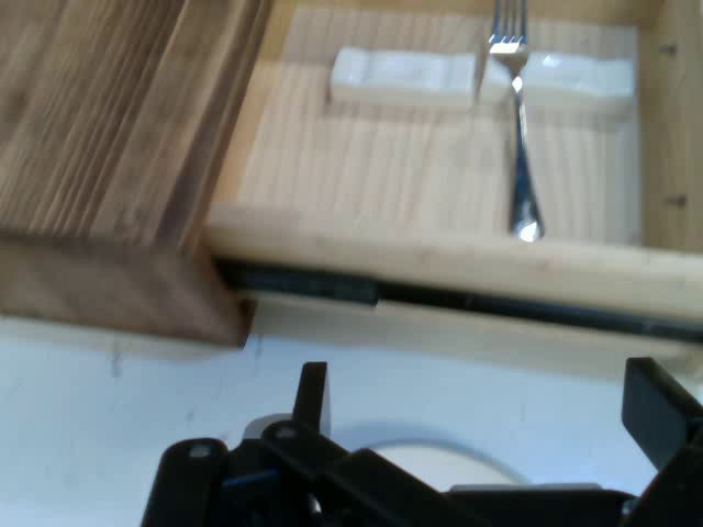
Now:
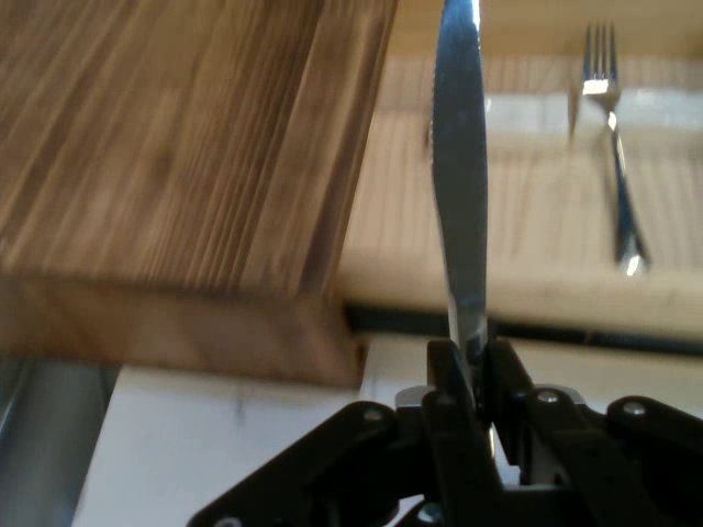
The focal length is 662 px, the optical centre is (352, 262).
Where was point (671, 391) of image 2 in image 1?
[552, 359]
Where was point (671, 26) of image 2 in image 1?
out of view
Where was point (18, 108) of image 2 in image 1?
out of view
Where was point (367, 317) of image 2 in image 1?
[242, 277]
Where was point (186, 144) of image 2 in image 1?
[46, 82]
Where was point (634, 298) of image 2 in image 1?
[508, 263]
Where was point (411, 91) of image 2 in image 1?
[318, 43]
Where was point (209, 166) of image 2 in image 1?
[68, 107]
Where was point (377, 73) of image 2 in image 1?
[262, 15]
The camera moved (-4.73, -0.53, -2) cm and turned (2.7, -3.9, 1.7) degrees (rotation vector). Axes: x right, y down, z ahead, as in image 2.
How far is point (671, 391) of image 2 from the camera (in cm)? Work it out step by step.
Match in image 1: (552, 359)
Lens distortion: small
With the camera's turn undone = (552, 359) rotated by (-2.7, 3.9, -1.7) degrees = (608, 387)
Parallax in x = 608 - 671 = -63 px
Pixels from centre = 608 - 352 = 256 px
Depth = (focal length * move right - pixels from centre * move ahead) / parallax = (662 * (-4.73) - 256 * (-2)) / (-63) = (-3131.26 - (-512)) / (-63) = -2619.26 / (-63) = 41.6 cm
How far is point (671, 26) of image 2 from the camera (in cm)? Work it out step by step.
Match in image 1: out of view, so can't triangulate
Estimated depth: about 53.9 cm
